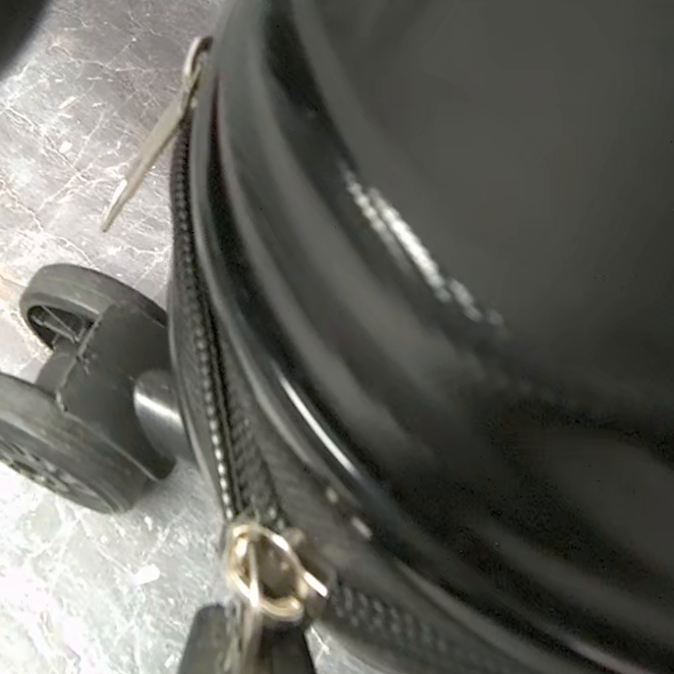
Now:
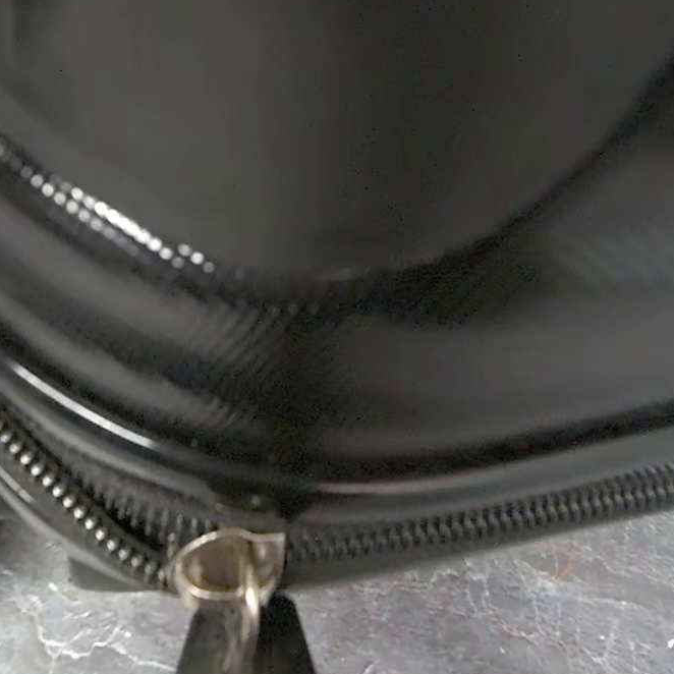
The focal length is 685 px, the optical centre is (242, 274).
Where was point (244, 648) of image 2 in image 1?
on the gripper
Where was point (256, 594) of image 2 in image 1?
on the gripper
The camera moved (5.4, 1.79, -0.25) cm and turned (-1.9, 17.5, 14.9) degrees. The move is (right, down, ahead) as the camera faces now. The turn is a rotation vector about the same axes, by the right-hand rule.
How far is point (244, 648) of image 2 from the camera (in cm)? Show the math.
Match in image 1: it moves with the camera, so can't triangulate
Depth by eye: about 8.1 cm
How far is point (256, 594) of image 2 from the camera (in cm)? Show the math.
Match in image 1: it moves with the camera, so can't triangulate
Depth by eye: about 8.6 cm
